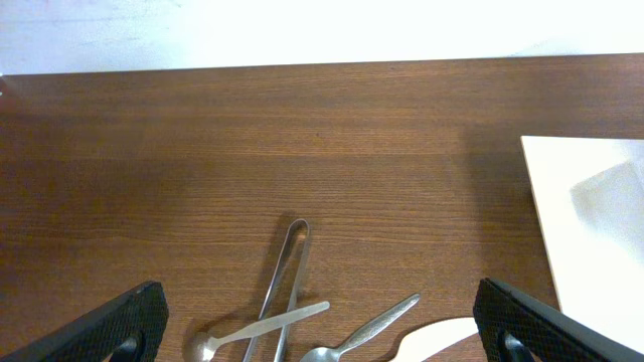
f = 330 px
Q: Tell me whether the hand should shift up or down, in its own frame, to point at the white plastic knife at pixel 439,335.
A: Move the gripper down.
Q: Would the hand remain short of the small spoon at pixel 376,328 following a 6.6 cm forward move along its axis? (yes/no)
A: Yes.
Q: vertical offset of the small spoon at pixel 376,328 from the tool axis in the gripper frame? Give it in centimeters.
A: Move 17.2 cm down.
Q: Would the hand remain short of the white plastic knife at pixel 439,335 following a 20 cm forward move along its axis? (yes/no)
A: No.
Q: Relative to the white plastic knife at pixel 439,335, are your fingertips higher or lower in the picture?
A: In the picture, the fingertips appear higher than the white plastic knife at pixel 439,335.
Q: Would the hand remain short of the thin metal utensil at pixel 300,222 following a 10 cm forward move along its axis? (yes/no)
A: Yes.
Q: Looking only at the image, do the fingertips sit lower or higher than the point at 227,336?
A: In the image, the fingertips appear higher than the point at 227,336.
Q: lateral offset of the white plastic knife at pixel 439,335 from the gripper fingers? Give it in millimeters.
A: 102 mm to the right, more or less.
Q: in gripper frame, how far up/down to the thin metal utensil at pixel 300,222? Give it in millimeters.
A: The gripper should go 116 mm down.
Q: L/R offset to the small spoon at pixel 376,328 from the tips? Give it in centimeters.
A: 4.8 cm to the right, more or less.
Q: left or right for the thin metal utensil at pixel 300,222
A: left
